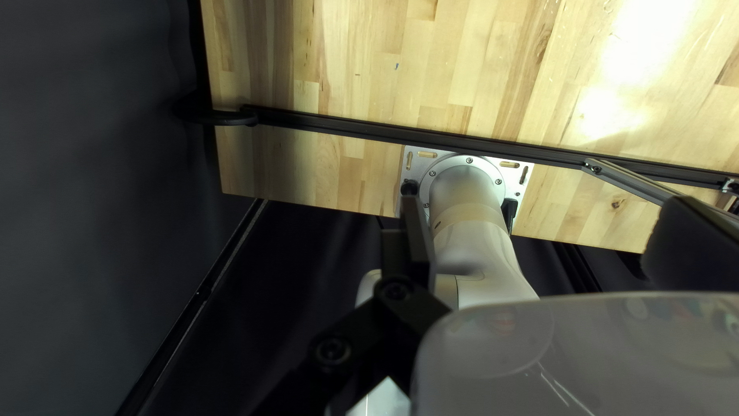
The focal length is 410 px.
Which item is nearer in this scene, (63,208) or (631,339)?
(631,339)

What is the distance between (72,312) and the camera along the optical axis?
0.49m

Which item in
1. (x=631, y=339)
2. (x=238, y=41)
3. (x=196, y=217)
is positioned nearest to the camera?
(x=631, y=339)

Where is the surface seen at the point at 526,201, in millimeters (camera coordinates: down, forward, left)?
(-18, 622, -239)

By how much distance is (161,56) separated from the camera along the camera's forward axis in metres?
0.58

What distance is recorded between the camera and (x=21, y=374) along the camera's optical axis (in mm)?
438

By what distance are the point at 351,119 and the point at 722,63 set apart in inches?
18.17

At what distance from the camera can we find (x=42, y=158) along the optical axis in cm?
41.9

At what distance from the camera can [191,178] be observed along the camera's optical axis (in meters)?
0.72

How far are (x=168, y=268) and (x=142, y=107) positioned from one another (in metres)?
0.28

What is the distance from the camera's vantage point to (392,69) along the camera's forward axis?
538 millimetres

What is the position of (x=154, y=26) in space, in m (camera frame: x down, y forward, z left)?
(-0.255, 0.555, 0.292)

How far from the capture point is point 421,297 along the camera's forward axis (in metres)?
0.10

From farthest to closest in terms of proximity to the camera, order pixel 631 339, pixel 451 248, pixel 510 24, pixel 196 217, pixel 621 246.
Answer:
pixel 196 217 > pixel 621 246 > pixel 510 24 > pixel 451 248 > pixel 631 339

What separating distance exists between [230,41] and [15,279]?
14.38 inches

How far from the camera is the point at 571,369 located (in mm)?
65

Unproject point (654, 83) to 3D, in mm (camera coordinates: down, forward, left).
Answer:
(-163, 512, -357)

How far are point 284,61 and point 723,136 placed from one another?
23.21 inches

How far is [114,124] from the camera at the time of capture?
1.679 feet

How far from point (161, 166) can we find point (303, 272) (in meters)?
0.40

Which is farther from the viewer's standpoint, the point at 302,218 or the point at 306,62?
the point at 302,218

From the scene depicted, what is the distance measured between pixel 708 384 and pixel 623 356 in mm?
11

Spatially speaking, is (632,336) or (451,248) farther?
(451,248)
